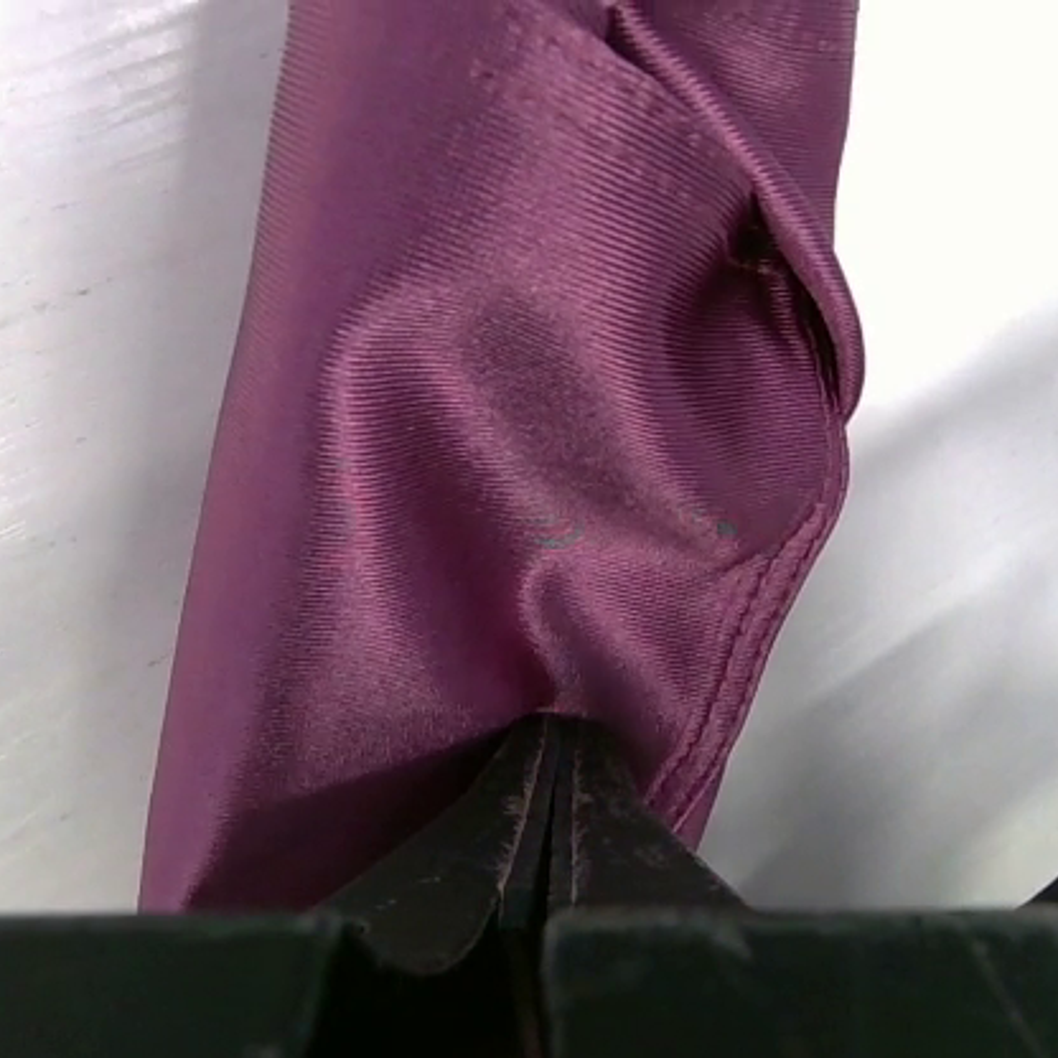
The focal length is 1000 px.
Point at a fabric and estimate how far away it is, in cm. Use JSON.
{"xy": [548, 375], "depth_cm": 12.7}
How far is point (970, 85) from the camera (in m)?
0.15
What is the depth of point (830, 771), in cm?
19.5
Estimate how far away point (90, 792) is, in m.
0.13
